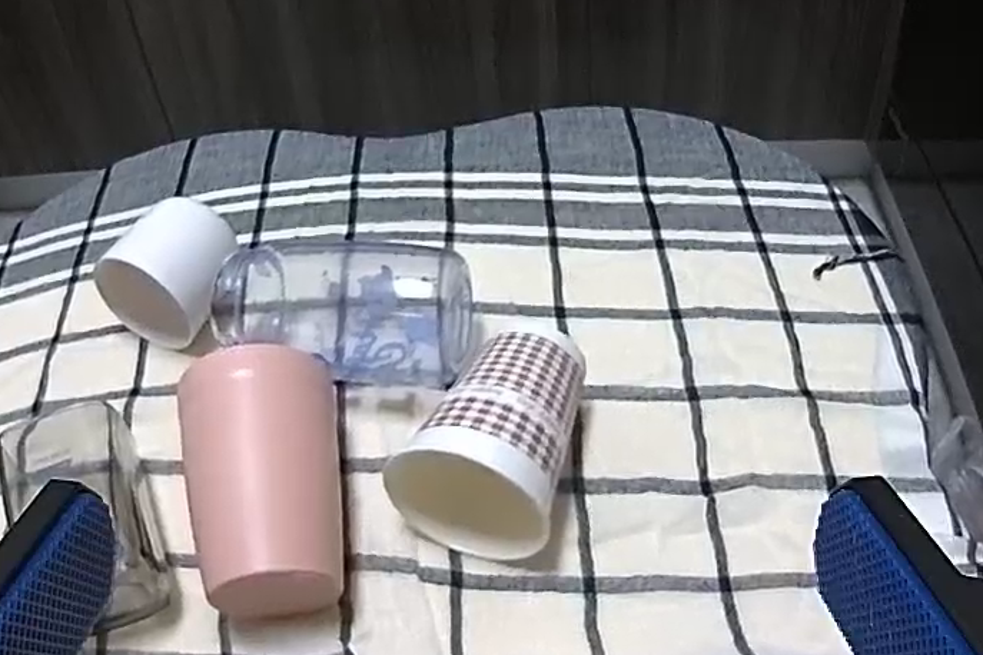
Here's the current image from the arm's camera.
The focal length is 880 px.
Turning the image 90 degrees counterclockwise, in which half would the pink cup at pixel <255, 408> land, bottom or top? Return JSON. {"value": "bottom"}
Would pushing the white cup at pixel <152, 279> to the left, as seen from the camera, move it toward the bottle at pixel <375, 312>? Return JSON. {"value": "no"}
Does nudging the white cup at pixel <152, 279> on its left side, as the camera sees it, move it closer or farther, relative to the bottle at pixel <375, 312>? Return JSON. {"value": "closer"}
